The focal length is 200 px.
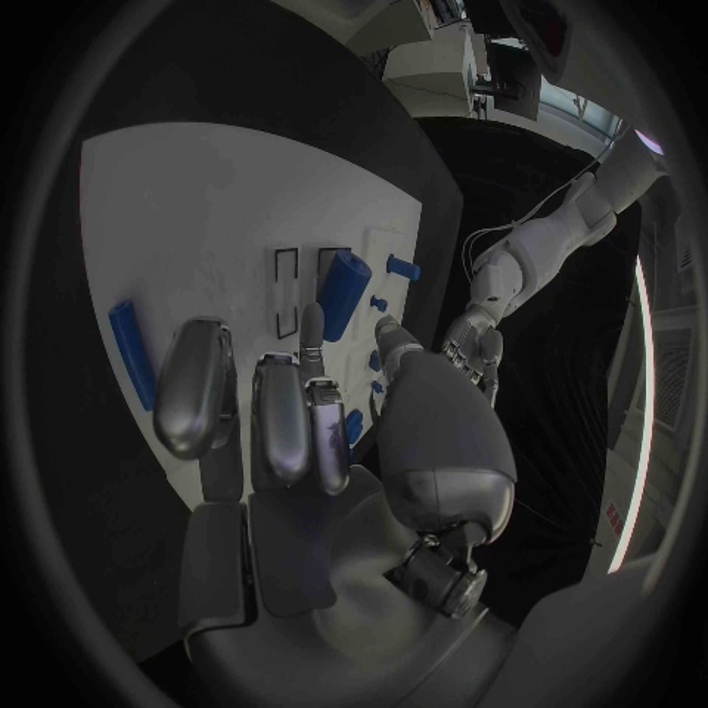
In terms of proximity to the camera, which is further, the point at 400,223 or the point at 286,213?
the point at 400,223

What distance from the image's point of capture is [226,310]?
11.8 cm

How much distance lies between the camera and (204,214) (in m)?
0.087

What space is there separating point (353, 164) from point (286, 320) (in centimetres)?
13.6

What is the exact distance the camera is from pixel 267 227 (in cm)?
12.2

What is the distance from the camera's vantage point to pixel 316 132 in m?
0.121

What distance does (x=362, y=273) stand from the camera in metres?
0.152

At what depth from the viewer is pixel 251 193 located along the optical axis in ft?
0.342

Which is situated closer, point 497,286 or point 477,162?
point 497,286

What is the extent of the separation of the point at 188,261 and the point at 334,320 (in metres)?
0.115

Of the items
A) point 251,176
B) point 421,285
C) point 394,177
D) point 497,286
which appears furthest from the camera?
point 421,285

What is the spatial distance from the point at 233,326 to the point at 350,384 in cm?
18.2

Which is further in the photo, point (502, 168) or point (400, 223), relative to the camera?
point (502, 168)

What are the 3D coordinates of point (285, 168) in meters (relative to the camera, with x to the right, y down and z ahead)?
(-0.045, -0.105, 0.115)

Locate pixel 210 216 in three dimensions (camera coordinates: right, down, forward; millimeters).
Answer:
(-82, -65, 90)

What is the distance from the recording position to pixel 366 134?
0.158 m

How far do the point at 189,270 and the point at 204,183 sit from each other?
42 mm

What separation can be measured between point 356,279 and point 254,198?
88mm

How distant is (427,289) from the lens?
440 millimetres

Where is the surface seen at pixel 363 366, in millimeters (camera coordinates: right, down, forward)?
(22, 16, 293)

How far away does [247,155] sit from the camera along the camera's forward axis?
0.301 feet

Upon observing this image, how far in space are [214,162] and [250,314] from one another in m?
0.087

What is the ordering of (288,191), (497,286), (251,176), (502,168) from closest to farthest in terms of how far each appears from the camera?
1. (251,176)
2. (288,191)
3. (497,286)
4. (502,168)
